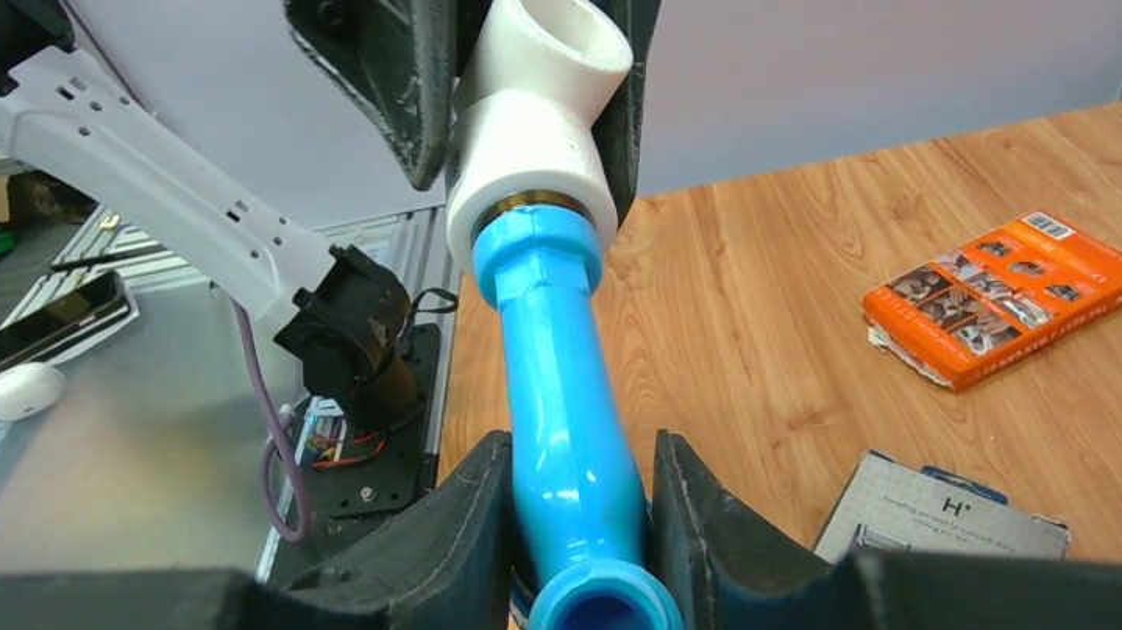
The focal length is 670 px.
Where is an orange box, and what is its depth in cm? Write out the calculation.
Location: (988, 303)
Opposite edges: (894, 351), (1104, 244)
Apparent span = sqrt((1104 - 894)^2 + (351 - 244)^2) = 236 px
Real span ≈ 18.2 cm
Distance = focal length * real span / apparent span = 670 * 18.2 / 236 = 51.7 cm
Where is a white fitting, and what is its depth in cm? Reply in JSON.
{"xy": [551, 55], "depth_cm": 14.3}
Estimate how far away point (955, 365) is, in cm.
46.2
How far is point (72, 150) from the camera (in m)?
0.374
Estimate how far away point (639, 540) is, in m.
0.107
